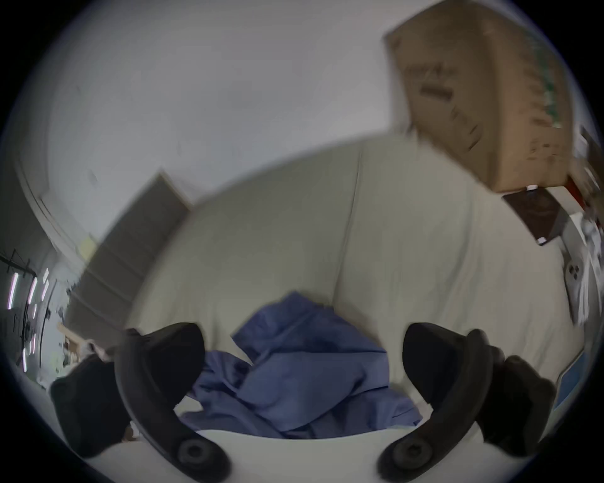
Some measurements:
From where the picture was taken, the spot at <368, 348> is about 0.19 m away.
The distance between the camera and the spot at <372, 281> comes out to 0.28 m.
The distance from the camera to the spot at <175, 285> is 0.53 m.
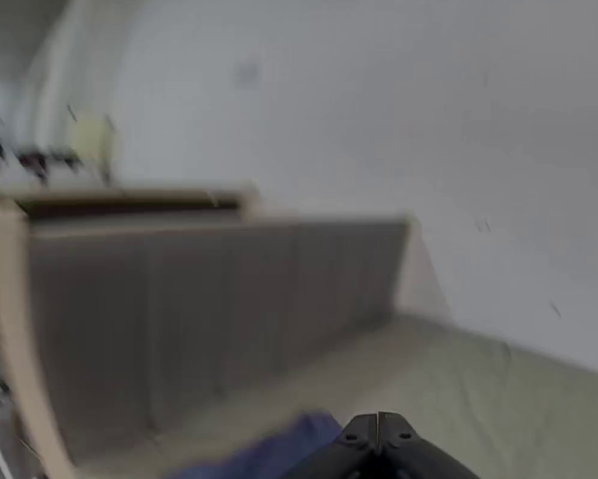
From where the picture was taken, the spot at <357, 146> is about 1.36 m away.
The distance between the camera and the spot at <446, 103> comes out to 1.11 m.
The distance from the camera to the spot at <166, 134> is 2.32 m.
